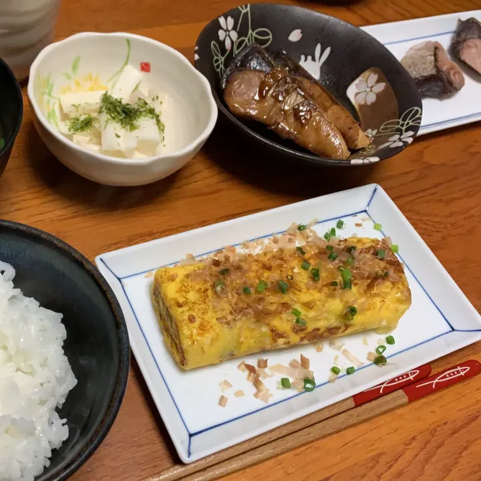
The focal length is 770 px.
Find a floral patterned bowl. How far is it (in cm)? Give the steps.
Location: (101, 74)
Edge pixels: (30, 74), (212, 129)
Size in the image = √((212 − 30)² + (129 − 74)²) = 190 px
Actual size ≈ 11.4 cm
Depth = focal length × actual size / size in the image = 770 × 11.4 / 190 = 46.2 cm
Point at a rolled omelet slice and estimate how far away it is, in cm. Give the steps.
Location: (278, 299)
Edge pixels: (157, 317), (406, 279)
Size in the image = √((406 − 157)² + (317 − 279)²) = 252 px
Actual size ≈ 13.4 cm
Depth = focal length × actual size / size in the image = 770 × 13.4 / 252 = 40.9 cm
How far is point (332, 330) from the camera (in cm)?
41.5
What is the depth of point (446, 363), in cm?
42.7
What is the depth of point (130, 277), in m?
0.423
